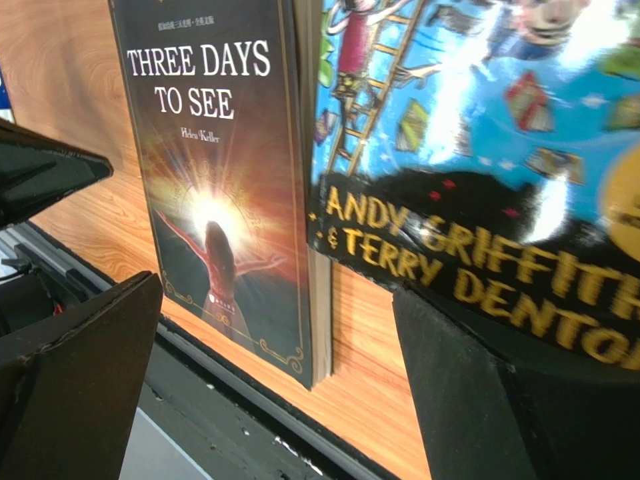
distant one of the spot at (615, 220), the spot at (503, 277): the spot at (503, 277)
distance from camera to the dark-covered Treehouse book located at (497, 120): 0.12 meters
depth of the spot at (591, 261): 0.12 meters
